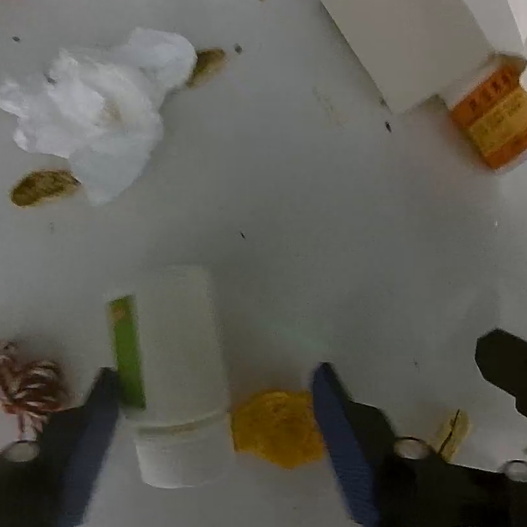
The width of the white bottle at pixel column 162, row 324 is 3.1 centimetres.
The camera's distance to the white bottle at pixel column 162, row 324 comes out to 10.9 centimetres.
